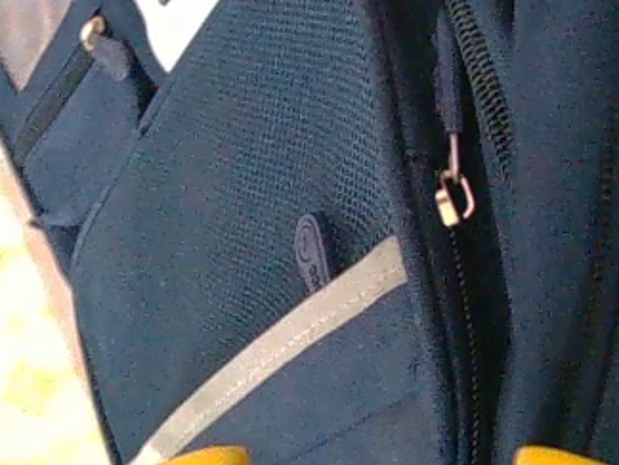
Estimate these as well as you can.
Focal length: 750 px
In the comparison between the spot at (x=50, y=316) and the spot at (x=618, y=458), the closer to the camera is the spot at (x=618, y=458).
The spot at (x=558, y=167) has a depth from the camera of 113 mm.
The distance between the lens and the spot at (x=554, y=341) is 112 mm.
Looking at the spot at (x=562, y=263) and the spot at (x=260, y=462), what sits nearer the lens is the spot at (x=562, y=263).
